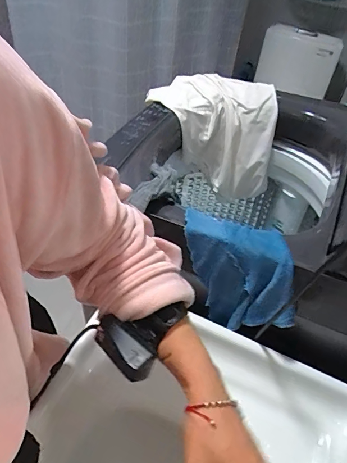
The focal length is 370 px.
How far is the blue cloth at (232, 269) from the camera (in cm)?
56.0
